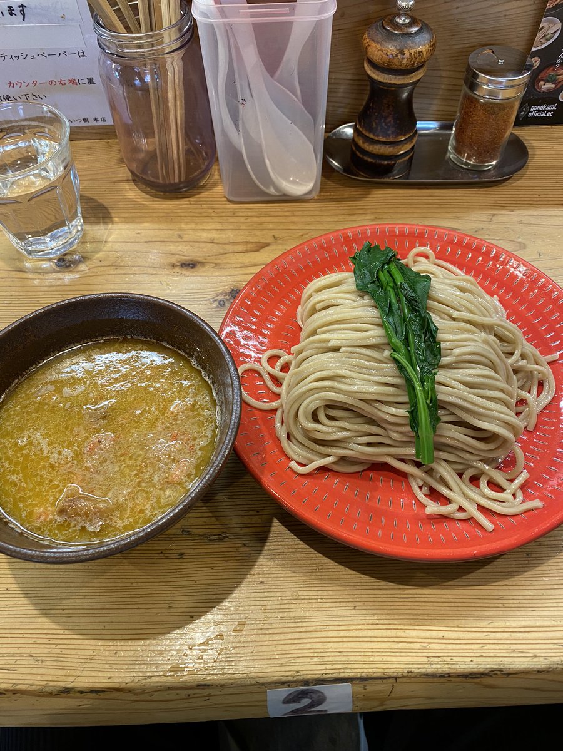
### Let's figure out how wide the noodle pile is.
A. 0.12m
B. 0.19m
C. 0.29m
B

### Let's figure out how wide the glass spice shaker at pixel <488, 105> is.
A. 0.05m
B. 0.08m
A

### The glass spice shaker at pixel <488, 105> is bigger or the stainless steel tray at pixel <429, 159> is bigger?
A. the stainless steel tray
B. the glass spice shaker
A

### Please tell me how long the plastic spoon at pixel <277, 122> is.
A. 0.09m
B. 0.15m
B

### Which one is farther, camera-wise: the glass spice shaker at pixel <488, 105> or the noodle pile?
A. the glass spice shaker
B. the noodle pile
A

